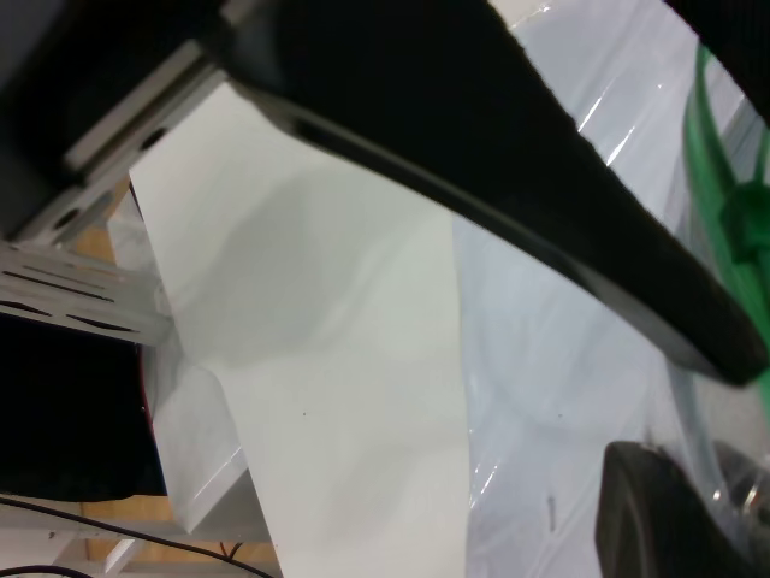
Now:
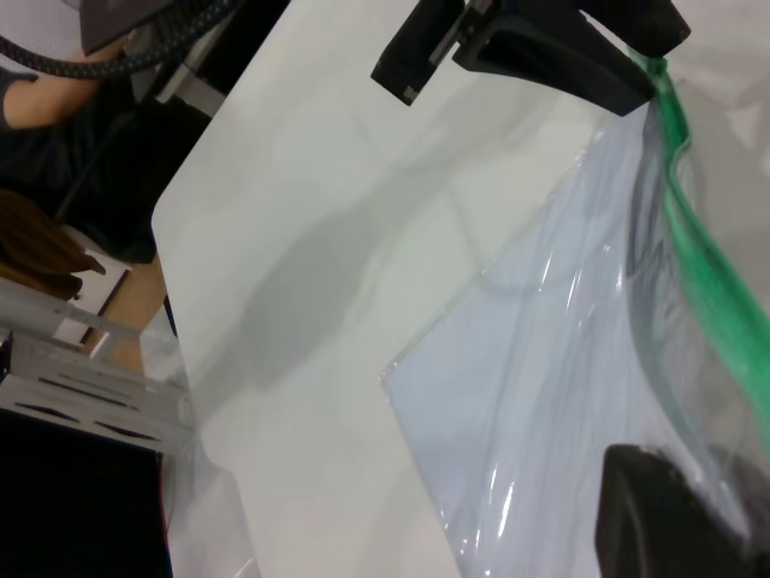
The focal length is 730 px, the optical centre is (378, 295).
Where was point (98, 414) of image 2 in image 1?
[70, 307]
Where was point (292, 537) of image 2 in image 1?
[285, 442]
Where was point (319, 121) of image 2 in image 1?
out of view
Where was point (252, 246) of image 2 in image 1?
[221, 125]
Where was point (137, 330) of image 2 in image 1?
[105, 217]
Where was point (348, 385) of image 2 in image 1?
[338, 281]
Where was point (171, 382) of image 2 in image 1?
[144, 271]
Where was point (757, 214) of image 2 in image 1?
out of view
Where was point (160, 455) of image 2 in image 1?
[139, 347]
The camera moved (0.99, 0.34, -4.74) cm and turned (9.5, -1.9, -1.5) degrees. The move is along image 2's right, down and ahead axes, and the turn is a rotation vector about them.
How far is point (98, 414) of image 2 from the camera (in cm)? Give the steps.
Match in image 1: (70, 307)
Lens distortion: small
Corrected for the turn = (70, 307) rotated by (-9.5, 1.9, 1.5) degrees = (92, 421)
Parallax in y = 421 - 414 = 7 px, too small to triangulate
Depth ≈ 122.7 cm
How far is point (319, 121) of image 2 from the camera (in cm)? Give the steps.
Match in image 1: out of view, so can't triangulate
Depth ≈ 64.0 cm
